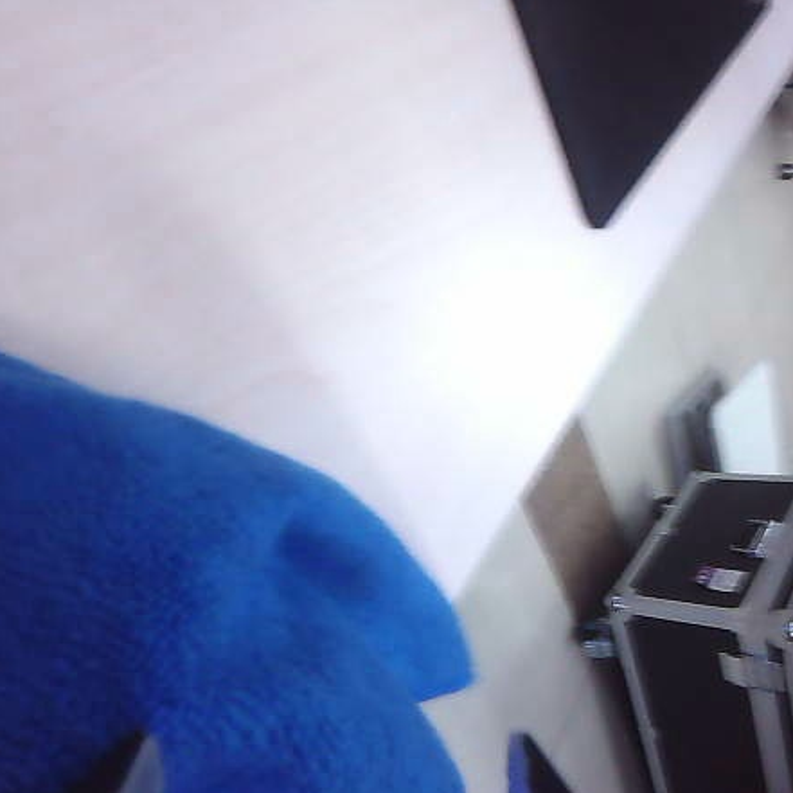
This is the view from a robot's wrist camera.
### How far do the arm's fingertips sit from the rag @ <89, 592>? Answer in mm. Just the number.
49

